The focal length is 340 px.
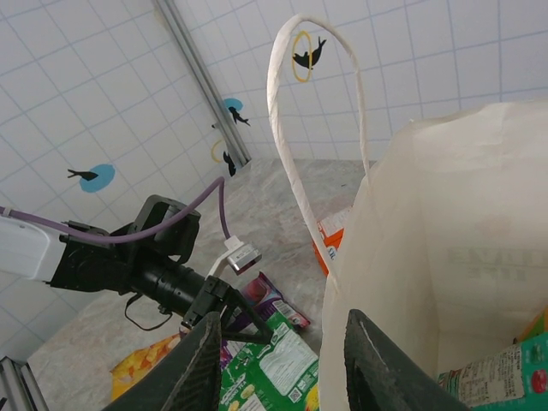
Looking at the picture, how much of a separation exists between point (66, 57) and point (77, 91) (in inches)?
2.63

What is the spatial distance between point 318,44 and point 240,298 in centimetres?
51.3

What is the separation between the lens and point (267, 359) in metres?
0.404

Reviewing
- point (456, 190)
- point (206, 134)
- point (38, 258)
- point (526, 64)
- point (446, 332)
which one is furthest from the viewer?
point (206, 134)

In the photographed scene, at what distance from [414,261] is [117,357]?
51.1cm

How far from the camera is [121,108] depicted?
0.780 m

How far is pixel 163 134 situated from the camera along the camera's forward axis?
865 millimetres

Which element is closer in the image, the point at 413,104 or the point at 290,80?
the point at 413,104

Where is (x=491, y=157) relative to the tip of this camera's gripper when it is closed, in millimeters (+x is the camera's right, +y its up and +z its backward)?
(140, 67, -125)

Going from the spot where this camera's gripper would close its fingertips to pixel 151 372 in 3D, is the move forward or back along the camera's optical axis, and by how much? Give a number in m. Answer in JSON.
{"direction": "back", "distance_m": 0.034}

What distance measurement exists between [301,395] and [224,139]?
785 millimetres

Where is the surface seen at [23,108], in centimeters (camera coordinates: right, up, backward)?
(-49.8, 19.2, -65.0)

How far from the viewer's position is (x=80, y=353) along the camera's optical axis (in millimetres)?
596

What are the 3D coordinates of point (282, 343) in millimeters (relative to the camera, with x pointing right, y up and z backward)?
(6, -169, -410)

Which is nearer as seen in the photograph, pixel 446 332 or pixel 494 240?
pixel 494 240

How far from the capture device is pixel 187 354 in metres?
0.068

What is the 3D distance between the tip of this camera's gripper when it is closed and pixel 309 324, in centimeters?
38.4

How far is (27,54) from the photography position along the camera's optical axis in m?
0.645

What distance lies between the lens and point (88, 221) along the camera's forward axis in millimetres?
758

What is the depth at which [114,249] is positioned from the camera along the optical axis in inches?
14.92

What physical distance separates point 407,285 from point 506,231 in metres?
0.085

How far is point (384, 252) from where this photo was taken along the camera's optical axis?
0.225 m

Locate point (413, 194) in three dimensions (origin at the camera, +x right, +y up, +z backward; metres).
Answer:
(0.102, 0.008, -0.250)

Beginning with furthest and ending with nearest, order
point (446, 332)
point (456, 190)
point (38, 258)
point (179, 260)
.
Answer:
1. point (179, 260)
2. point (446, 332)
3. point (38, 258)
4. point (456, 190)

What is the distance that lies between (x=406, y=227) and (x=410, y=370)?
20.5cm

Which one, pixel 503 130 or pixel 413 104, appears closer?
pixel 503 130

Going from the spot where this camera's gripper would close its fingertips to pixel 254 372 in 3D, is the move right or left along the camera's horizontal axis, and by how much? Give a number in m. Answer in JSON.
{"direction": "left", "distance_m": 0.029}
